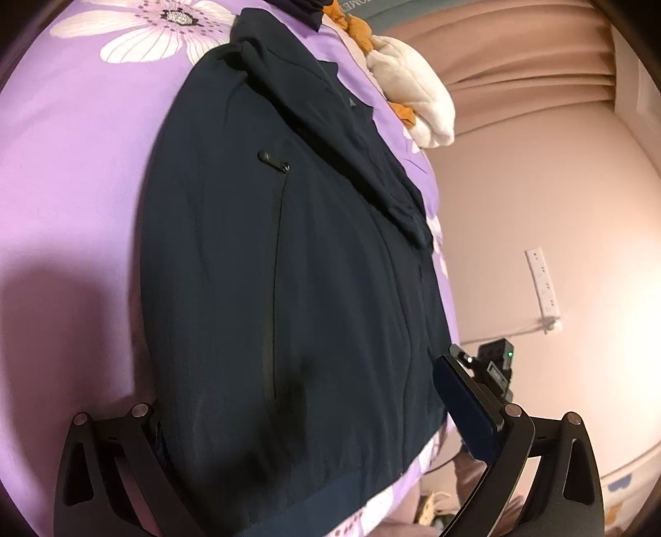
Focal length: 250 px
From where this photo was taken, how far away is the dark navy jacket at x=281, y=264? No need to be exact. Answer: About 15cm
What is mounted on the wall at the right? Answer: A white power strip
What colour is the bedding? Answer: Purple with white flowers
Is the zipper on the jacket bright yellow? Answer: No, the zipper on the jacket is dark.
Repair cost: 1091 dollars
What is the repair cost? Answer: The repair cost is 1091 dollars.
